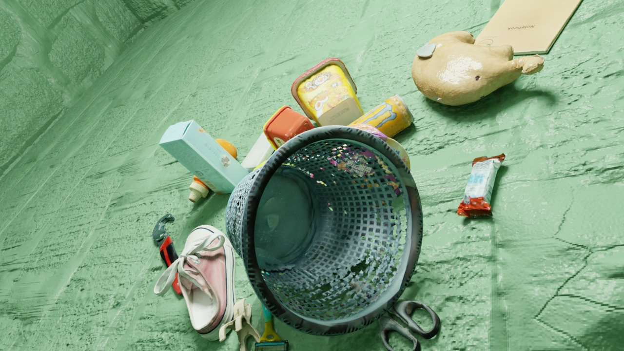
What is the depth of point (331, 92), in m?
0.793
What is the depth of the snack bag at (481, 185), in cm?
57.1
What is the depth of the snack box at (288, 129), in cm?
85.4
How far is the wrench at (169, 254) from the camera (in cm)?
86.9
